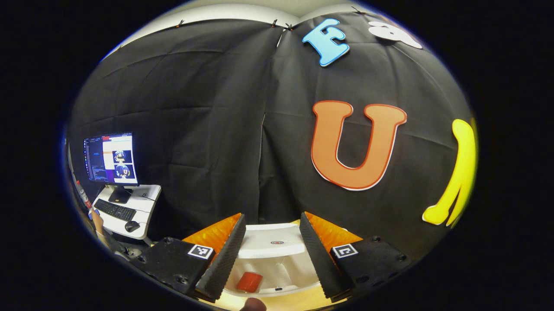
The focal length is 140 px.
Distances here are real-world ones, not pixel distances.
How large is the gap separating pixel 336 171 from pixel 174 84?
31.98 inches

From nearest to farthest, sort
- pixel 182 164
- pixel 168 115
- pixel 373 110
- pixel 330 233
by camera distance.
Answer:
pixel 330 233 → pixel 373 110 → pixel 168 115 → pixel 182 164

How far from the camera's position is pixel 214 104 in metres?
0.548

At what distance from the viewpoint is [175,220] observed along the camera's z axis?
2.245 feet

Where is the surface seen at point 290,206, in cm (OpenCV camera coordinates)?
(6.8, 25.6, 61.8)

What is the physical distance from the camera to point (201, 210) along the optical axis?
691 mm

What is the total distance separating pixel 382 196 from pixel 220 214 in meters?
0.797

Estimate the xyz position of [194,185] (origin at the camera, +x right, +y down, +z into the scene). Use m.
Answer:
(-0.445, 0.167, 0.653)

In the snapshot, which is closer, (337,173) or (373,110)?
(373,110)

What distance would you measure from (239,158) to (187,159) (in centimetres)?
28.0

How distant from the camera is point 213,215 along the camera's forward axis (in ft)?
2.323

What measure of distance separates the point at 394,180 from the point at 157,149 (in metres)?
0.976

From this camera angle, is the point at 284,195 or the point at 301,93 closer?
the point at 301,93

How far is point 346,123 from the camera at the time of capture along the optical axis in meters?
0.369

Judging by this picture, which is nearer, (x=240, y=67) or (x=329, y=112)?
(x=329, y=112)

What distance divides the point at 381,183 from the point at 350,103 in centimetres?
28.2

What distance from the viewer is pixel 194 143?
58.8 centimetres

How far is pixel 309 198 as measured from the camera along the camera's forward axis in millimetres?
484

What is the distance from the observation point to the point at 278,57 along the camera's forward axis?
0.523 m

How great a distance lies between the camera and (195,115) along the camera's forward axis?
0.541m

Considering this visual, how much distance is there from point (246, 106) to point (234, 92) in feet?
0.327

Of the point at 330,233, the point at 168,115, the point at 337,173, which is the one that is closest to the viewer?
the point at 330,233

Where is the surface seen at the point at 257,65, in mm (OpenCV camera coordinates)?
(-89, -526, 534)
